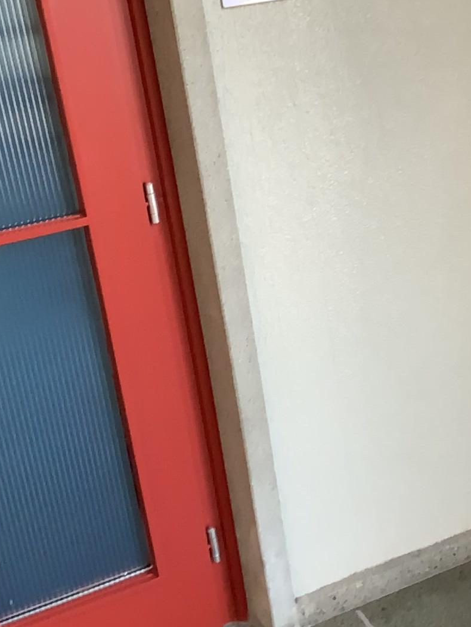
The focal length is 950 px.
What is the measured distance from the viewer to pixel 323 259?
7.17 ft

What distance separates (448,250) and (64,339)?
936 millimetres

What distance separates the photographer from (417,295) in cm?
230

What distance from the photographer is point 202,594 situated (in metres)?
2.41

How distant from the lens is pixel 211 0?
1918mm

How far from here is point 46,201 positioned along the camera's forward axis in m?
2.00

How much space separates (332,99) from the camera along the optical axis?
6.81 ft

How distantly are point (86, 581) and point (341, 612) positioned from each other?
633 mm

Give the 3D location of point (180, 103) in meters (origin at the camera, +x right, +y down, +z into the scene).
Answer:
(-0.12, -0.44, 1.97)

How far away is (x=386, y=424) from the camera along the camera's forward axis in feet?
7.80

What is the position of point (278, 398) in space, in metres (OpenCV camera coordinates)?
(0.10, 0.20, 2.25)

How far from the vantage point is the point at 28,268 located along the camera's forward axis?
2027 mm

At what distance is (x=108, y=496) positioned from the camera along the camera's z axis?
2.25 m

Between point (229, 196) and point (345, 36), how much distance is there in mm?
441

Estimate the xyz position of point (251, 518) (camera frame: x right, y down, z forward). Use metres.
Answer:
(0.04, 0.49, 2.32)
